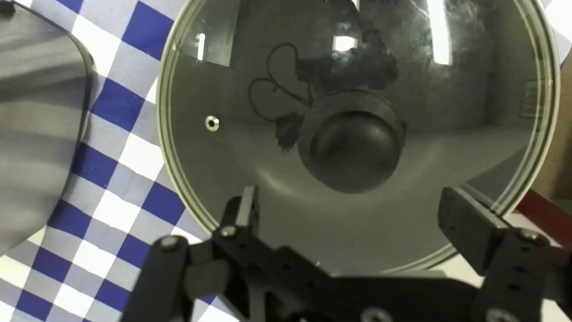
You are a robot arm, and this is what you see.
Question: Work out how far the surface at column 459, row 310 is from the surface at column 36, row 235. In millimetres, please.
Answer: 475 millimetres.

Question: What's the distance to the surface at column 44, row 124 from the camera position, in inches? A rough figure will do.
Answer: 11 inches.

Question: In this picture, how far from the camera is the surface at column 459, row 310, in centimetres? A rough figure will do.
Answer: 8 centimetres.

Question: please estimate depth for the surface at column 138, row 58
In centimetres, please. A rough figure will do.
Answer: 31 centimetres.

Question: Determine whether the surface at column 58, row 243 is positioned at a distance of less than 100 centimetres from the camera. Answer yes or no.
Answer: Yes.

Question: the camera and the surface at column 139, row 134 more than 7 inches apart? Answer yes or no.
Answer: Yes.

